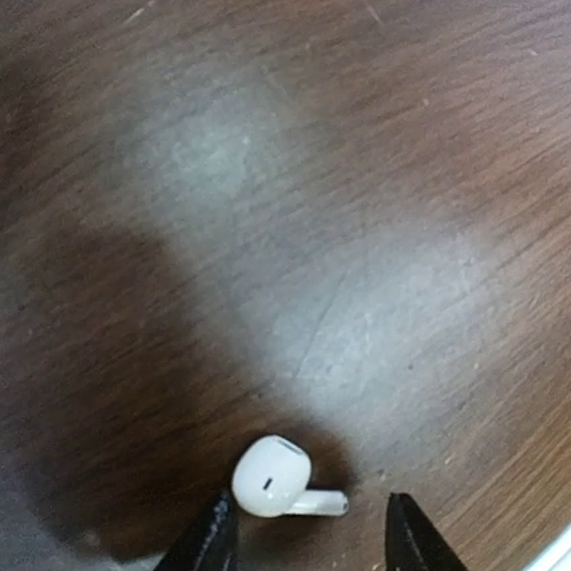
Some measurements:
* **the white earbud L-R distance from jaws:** left 0.3 in
